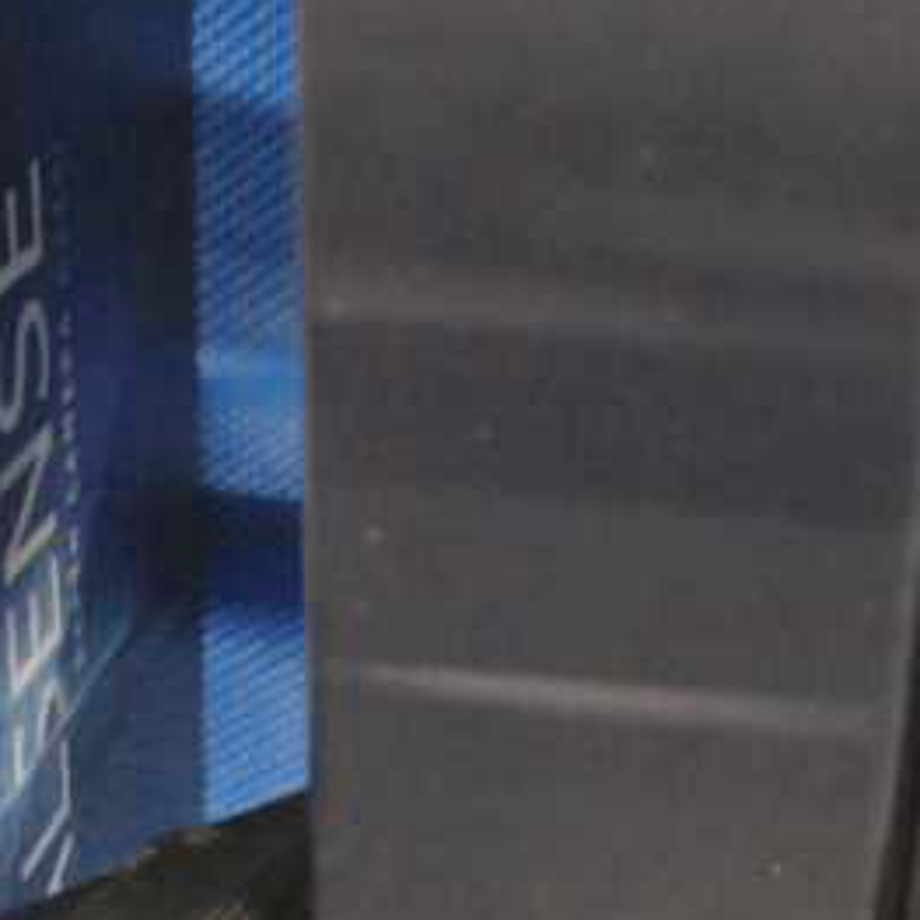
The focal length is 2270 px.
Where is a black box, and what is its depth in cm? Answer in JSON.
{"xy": [641, 173], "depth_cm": 9.0}
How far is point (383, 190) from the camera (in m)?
0.090
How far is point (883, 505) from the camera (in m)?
0.097
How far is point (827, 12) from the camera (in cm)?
8.7
